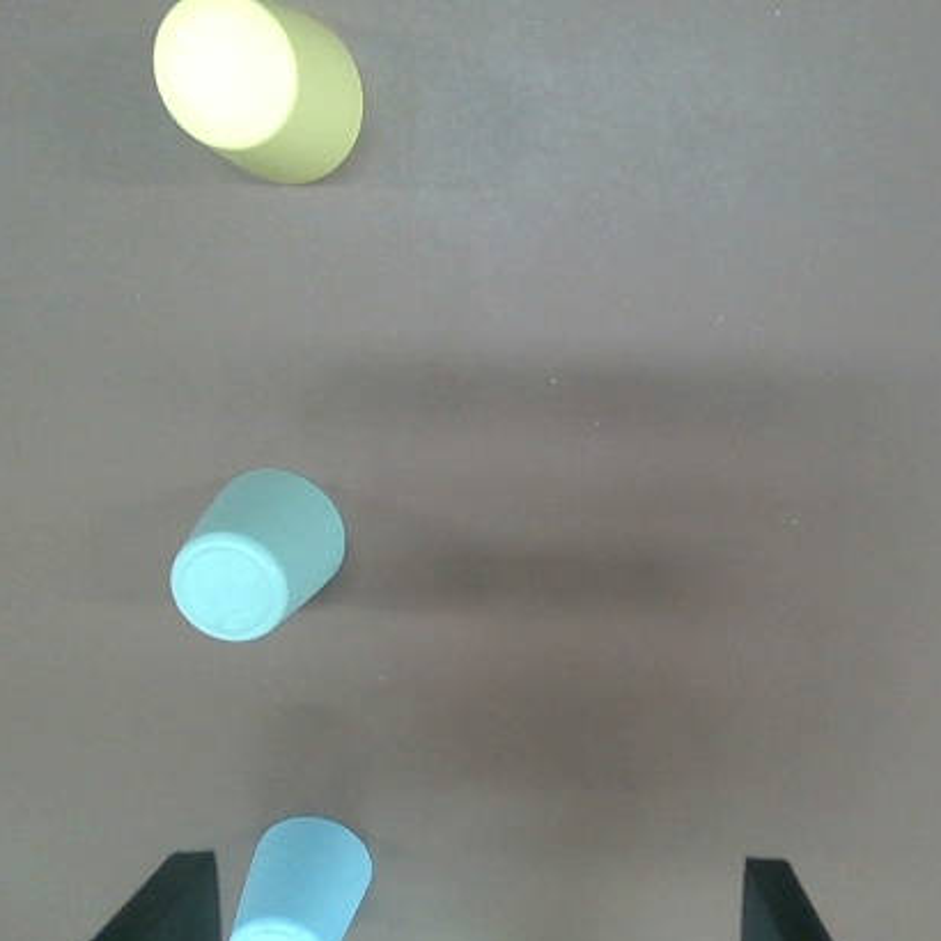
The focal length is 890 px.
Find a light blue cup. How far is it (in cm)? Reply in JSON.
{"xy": [265, 545], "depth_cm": 41.0}
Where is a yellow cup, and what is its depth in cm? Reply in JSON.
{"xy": [255, 79], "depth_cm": 34.5}
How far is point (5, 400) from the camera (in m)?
0.47
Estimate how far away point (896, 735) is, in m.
0.54
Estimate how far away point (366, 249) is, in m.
0.44
